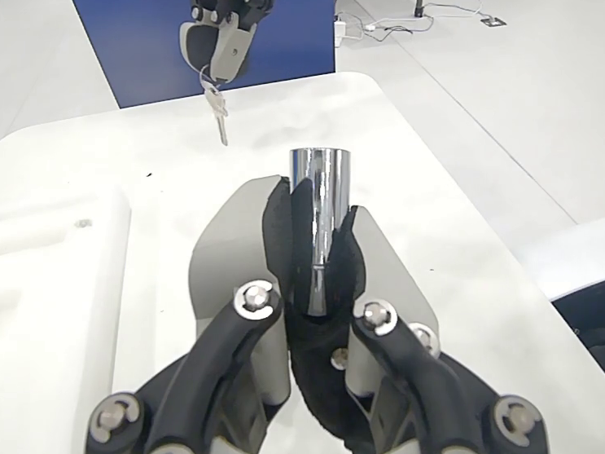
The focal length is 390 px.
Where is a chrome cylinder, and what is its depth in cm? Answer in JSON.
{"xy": [319, 173], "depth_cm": 12.2}
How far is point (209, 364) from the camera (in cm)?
7.7
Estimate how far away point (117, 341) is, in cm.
33.4
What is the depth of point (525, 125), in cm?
164.4
